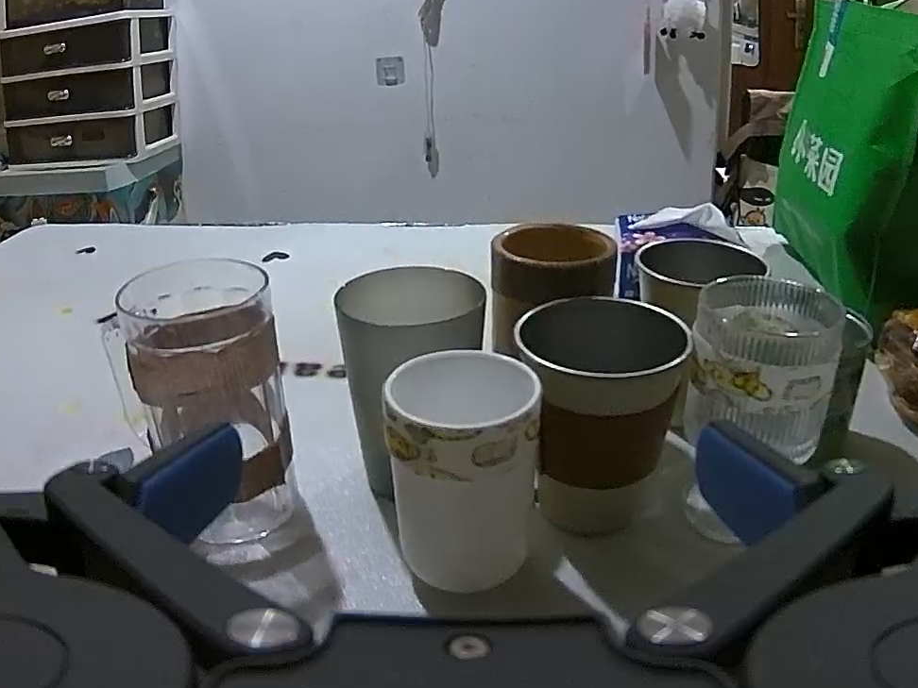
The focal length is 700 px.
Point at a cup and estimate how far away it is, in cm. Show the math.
Pixel: (462, 486)
Edge pixels: (392, 471), (535, 471)
Size in pixels = 535 − 392 = 143 px
True size ≈ 5.7 cm
Distance from the camera = focal length × true size / size in pixels = 700 × 5.7 / 143 = 27.9 cm
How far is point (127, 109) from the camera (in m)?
1.161
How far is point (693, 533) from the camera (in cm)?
32.5
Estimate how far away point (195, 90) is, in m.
1.365
